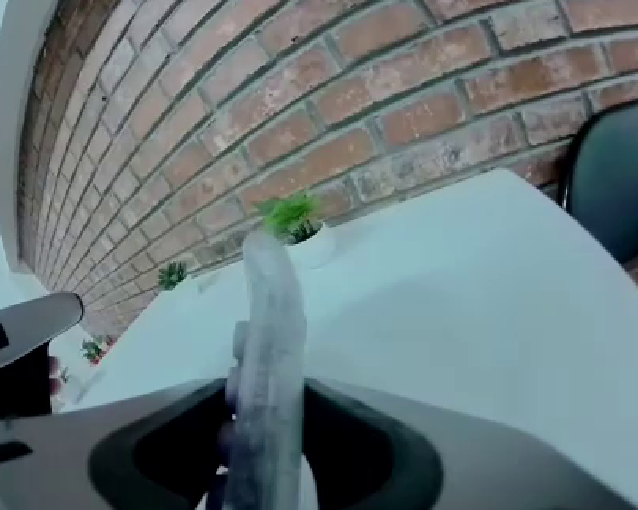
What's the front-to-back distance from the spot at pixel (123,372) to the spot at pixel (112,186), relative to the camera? 12.0 cm.
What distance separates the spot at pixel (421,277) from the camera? 21.9 cm.
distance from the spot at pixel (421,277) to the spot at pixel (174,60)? 43.8 cm.
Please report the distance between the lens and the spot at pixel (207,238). 44.4 cm.
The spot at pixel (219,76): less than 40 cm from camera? Yes.
